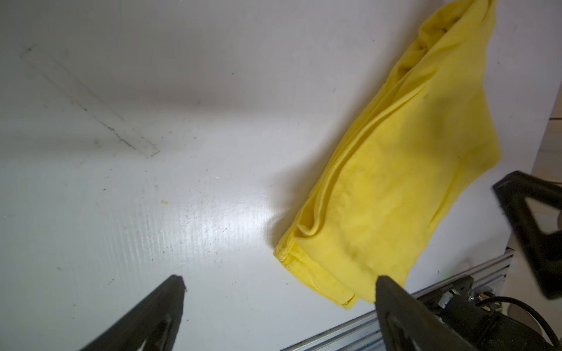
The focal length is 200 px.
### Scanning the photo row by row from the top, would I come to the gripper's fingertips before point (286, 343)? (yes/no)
yes

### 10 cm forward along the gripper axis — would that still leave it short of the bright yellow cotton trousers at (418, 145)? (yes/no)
yes

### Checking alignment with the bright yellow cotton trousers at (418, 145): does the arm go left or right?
right

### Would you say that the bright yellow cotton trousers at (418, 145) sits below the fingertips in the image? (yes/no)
no

